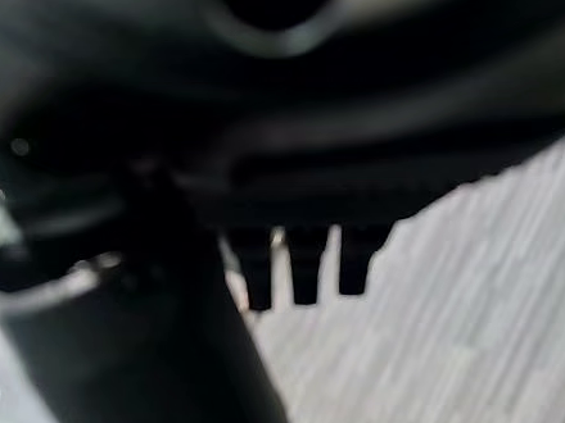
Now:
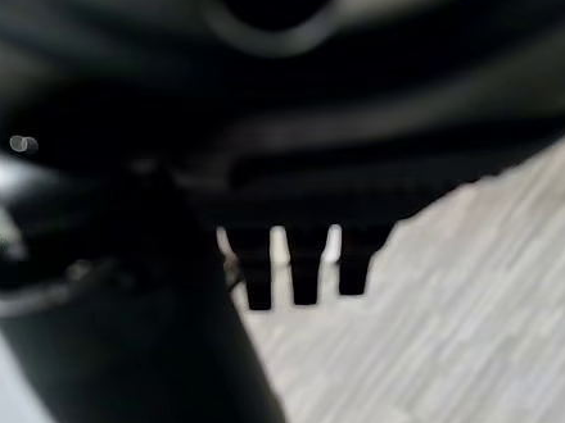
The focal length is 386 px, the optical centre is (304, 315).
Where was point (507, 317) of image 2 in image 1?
[556, 218]
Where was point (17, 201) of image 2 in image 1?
on the gripper
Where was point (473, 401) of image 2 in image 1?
[536, 315]
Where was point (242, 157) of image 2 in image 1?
on the gripper
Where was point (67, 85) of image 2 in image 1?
on the gripper
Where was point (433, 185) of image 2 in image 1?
on the gripper
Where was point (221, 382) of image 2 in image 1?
on the gripper
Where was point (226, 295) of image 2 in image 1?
on the gripper
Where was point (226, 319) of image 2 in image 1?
on the gripper
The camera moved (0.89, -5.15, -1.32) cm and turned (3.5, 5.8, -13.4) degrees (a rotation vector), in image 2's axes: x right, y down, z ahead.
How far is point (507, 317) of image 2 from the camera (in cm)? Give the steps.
Same point in image 1: (556, 218)
Lens distortion: small
Corrected for the turn = (556, 218) rotated by (-3.5, -5.8, 13.4) degrees = (514, 300)
Parallax in y = 300 - 317 = -17 px
Pixels from centre = 300 - 315 = -15 px
Depth = (focal length × move down - pixels from centre × move ahead) / parallax = (386 × (-5.15) - (-15) × (-1.32)) / (-17) = (-1987.9 - 19.8) / (-17) = -2007.7 / (-17) = 118.1 cm
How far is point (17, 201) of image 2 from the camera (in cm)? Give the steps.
Same point in image 1: it moves with the camera, so can't triangulate
Estimated depth ≈ 5.9 cm
